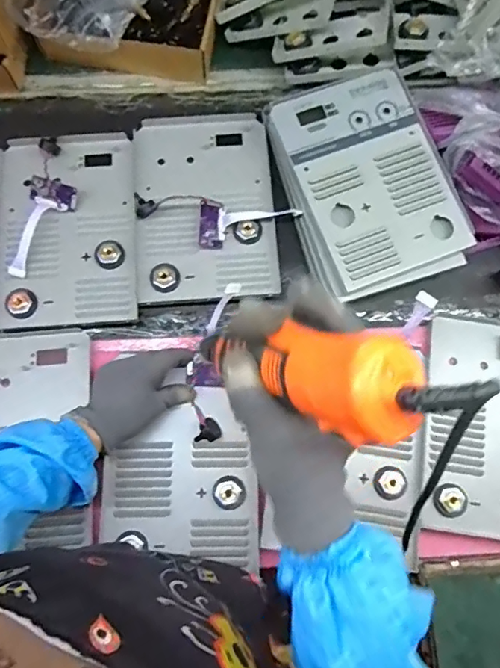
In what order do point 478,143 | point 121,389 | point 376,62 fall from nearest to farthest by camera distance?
point 121,389, point 478,143, point 376,62

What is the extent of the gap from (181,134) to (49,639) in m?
0.637

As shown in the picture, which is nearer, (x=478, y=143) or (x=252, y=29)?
(x=478, y=143)

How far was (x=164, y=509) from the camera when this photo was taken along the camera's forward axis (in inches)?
24.21

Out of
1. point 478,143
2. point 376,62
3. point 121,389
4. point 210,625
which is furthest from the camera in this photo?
point 376,62

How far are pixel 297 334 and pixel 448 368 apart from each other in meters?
0.463

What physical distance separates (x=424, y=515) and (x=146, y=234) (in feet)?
1.612

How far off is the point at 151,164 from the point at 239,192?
12.8 centimetres

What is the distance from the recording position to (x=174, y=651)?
0.986ft

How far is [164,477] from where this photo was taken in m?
0.625

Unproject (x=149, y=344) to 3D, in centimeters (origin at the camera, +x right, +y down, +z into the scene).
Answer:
(-12.9, 1.3, 67.1)

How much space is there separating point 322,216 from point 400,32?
11.08 inches

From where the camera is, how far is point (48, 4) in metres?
0.661

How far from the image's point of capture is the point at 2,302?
0.652m

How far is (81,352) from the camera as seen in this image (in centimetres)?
65.8

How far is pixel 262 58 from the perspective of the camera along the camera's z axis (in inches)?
31.70

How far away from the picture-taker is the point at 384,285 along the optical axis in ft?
2.159

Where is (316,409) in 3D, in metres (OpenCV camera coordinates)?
(0.031, 0.035, 0.244)

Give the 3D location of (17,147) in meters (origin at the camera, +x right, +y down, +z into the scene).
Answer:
(-0.316, -0.253, 0.707)

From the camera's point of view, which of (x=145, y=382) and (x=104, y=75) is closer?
(x=145, y=382)

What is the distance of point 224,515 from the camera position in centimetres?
61.3

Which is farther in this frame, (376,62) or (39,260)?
(376,62)

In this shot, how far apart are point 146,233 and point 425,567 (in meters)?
0.548
